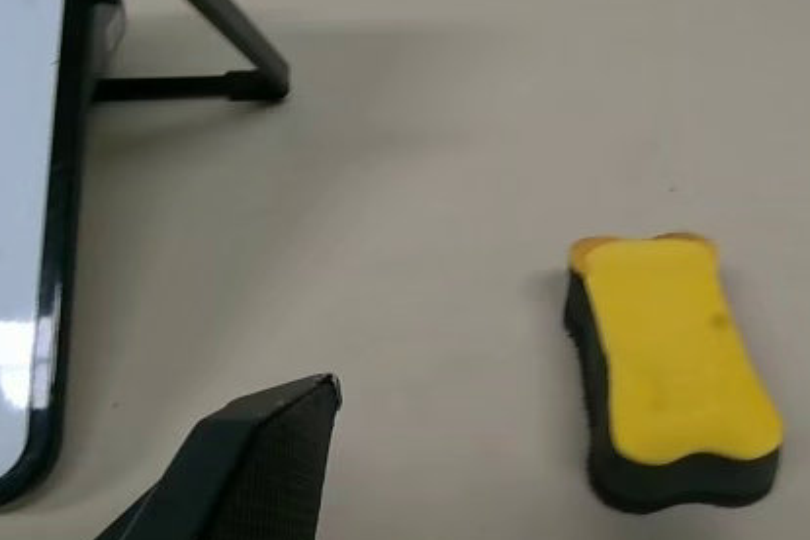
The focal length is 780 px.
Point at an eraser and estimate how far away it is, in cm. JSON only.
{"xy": [674, 372], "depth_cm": 15.9}
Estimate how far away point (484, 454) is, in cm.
16.6
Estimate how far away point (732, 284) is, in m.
0.203
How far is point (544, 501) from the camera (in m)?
0.159
